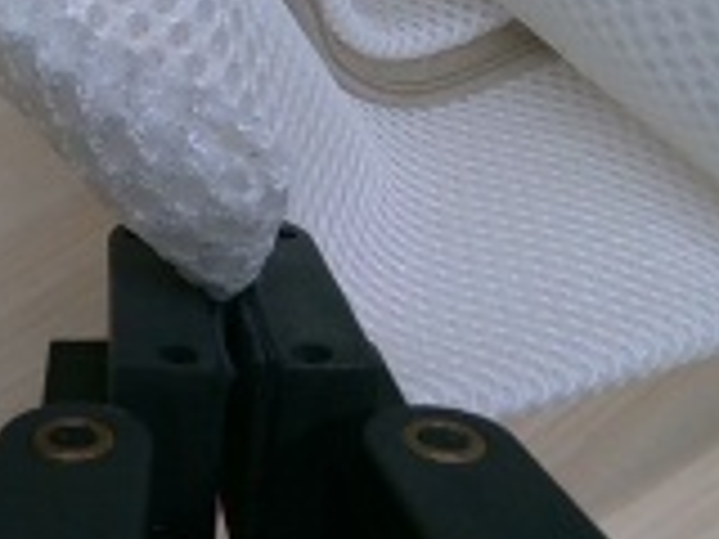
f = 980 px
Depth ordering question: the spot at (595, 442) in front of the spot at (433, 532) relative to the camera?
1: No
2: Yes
1

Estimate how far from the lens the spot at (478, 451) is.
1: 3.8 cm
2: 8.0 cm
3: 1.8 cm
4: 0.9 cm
2

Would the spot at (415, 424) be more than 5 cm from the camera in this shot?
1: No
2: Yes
2

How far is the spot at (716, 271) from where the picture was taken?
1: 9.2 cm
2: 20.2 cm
2

